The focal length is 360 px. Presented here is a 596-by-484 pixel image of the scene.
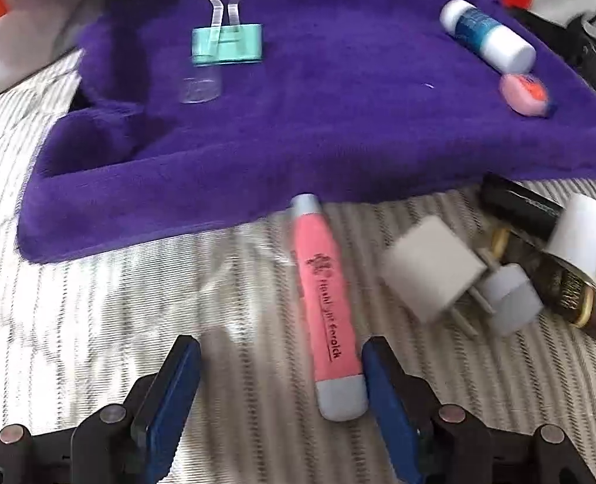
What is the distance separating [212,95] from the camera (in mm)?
190

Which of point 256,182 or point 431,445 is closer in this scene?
point 431,445

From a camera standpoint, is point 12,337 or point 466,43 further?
point 466,43

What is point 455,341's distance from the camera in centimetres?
12.5

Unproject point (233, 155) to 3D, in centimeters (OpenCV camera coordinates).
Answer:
(-2.2, -3.0, 12.2)

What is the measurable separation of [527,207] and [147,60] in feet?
0.807

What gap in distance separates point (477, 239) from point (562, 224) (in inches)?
1.70

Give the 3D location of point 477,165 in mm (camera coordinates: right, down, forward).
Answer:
(82, -35, 148)

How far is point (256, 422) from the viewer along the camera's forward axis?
0.110 metres

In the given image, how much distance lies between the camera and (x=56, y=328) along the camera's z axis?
12.3 cm

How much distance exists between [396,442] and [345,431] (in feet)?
0.114

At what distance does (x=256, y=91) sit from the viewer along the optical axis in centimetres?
19.2

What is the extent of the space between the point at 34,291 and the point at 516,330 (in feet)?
0.669

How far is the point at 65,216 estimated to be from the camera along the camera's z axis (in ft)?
0.397

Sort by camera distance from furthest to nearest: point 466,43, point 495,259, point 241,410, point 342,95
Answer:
point 466,43, point 342,95, point 495,259, point 241,410

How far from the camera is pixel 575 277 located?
0.419ft

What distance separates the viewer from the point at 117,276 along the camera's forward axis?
0.136 metres

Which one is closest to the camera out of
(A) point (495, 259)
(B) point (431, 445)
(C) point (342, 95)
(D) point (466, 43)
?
(B) point (431, 445)

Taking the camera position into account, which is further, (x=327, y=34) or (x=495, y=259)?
(x=327, y=34)

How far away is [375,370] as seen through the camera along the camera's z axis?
0.102 metres

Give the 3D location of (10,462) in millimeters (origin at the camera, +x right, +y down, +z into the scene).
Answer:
(-61, 47, 47)

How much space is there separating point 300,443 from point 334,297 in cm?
5.2

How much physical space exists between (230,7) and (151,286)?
0.180 m
